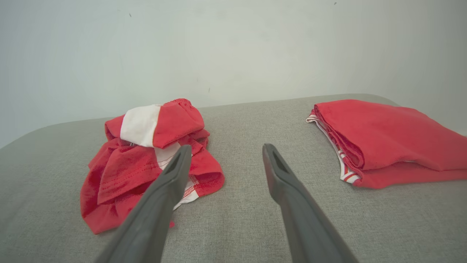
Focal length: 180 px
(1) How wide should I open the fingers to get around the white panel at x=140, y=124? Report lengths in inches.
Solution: 1.4 inches
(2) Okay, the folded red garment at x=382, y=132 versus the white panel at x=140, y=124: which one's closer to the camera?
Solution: the white panel
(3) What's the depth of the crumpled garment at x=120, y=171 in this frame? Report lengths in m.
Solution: 0.181 metres
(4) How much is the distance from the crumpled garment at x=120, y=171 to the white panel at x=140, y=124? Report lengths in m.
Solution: 0.056 metres
